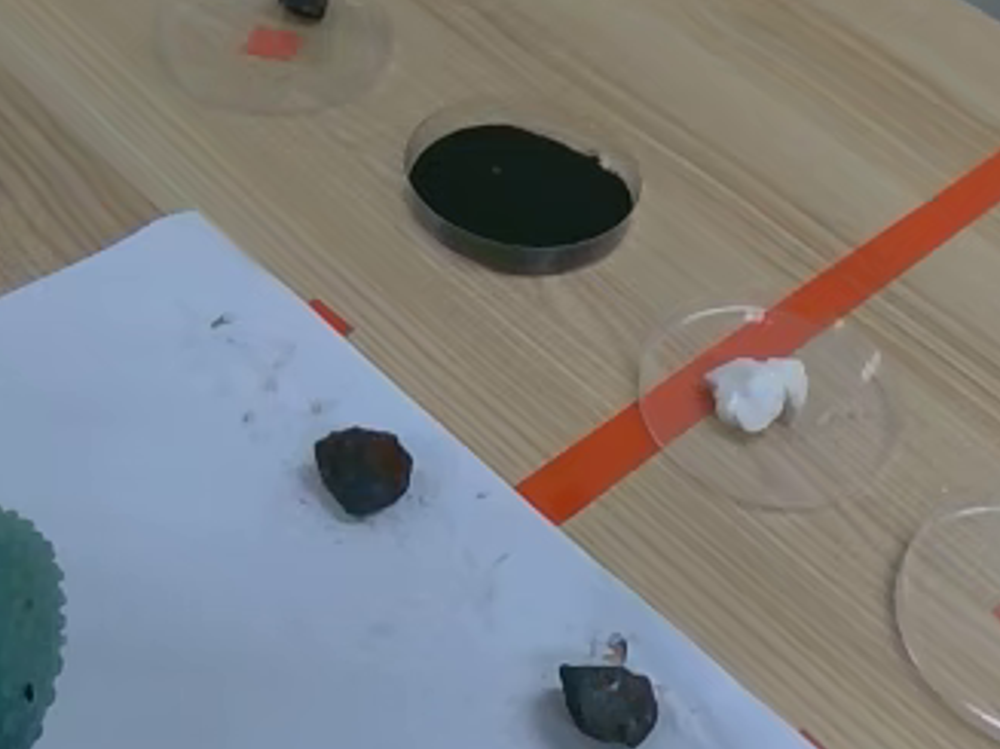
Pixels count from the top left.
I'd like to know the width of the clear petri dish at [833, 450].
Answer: 9 cm
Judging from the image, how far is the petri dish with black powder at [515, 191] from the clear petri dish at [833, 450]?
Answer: 16 cm
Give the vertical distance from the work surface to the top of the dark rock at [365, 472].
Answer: 2 cm
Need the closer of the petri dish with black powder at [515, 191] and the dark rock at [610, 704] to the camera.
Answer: the dark rock
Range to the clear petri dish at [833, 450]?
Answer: 41 cm
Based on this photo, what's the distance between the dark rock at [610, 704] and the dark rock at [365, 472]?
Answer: 10 cm
